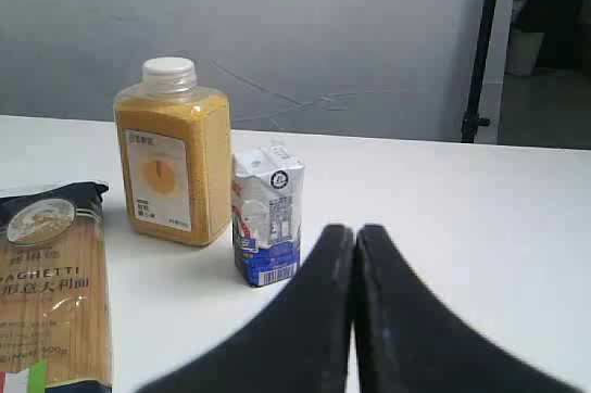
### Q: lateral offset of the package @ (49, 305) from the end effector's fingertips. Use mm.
Left by 199 mm

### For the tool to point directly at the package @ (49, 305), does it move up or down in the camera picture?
Down

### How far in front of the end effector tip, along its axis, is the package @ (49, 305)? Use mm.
205 mm

